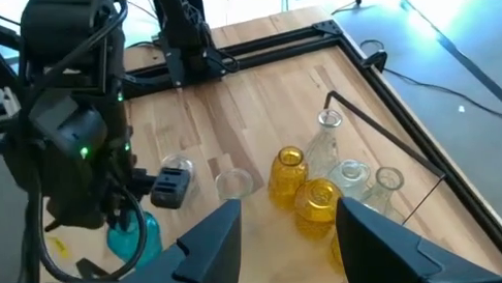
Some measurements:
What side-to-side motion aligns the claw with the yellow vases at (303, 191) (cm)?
Maybe 5.1 centimeters right.

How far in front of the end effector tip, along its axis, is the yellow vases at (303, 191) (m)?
Something like 0.328 meters.

